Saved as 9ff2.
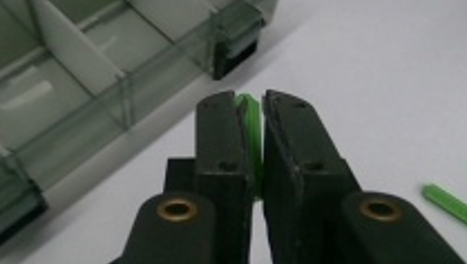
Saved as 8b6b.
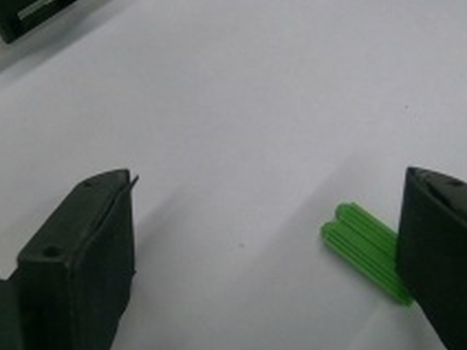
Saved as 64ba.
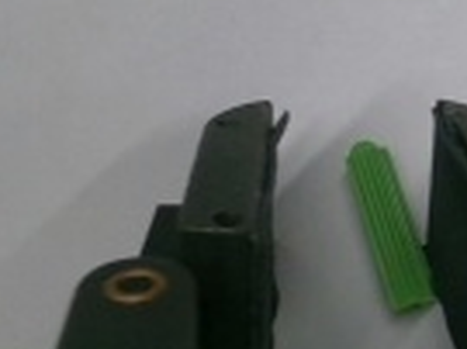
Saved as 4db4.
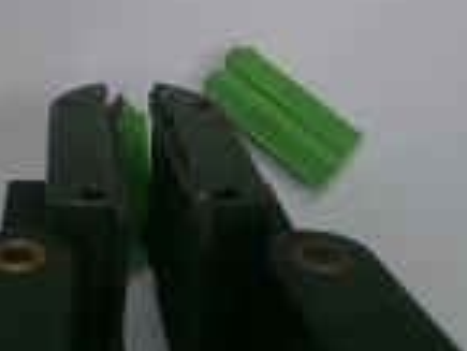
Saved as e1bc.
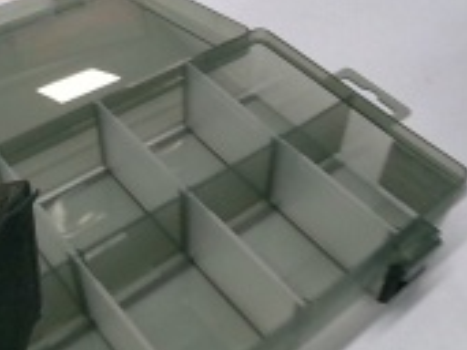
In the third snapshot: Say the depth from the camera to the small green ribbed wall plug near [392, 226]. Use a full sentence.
The small green ribbed wall plug near [392, 226] is at a depth of 110 millimetres.
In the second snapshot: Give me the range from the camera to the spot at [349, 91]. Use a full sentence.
Looking through the camera, the spot at [349, 91] is about 138 millimetres away.
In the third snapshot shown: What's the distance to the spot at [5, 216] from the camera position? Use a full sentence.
The camera depth at the spot at [5, 216] is 116 millimetres.
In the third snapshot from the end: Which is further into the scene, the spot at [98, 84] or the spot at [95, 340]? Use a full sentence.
As for the spot at [98, 84] and the spot at [95, 340], the farther away is the spot at [98, 84].
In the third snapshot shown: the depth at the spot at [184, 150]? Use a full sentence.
Looking through the camera, the spot at [184, 150] is about 118 millimetres away.
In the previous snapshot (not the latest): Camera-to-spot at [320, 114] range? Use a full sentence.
Measured from the camera, the spot at [320, 114] is 123 millimetres away.
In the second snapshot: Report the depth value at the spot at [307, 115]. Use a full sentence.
The spot at [307, 115] sits 133 millimetres from the camera.
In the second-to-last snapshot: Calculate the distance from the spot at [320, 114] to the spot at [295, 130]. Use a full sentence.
The spot at [295, 130] lies at a distance from the spot at [320, 114] of about 6 millimetres.
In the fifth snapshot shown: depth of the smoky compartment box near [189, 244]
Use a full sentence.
The depth of the smoky compartment box near [189, 244] is 246 millimetres.
